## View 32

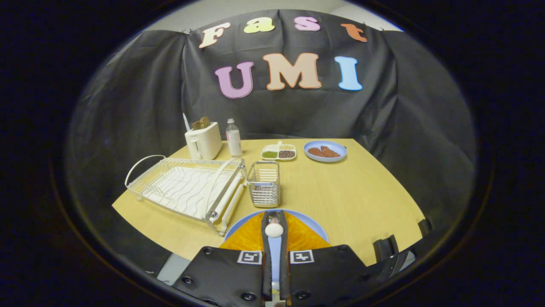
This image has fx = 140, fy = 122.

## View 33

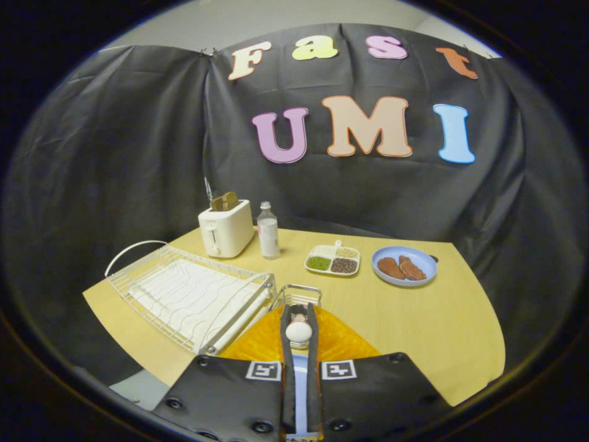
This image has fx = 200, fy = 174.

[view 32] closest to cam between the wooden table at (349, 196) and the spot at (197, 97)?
the wooden table at (349, 196)
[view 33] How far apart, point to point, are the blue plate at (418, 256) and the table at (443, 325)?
271 mm
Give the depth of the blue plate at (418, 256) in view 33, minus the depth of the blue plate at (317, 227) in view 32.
250 mm
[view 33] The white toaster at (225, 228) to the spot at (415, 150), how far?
759 mm
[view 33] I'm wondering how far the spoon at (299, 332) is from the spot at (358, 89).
905 mm
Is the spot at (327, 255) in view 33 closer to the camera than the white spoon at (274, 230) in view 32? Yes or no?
no
